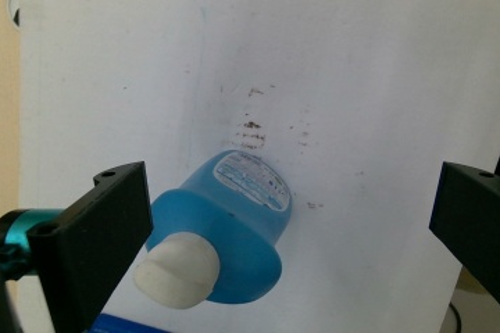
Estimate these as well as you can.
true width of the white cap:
1.2 in
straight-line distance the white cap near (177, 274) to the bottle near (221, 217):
1.5 in
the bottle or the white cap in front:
the white cap
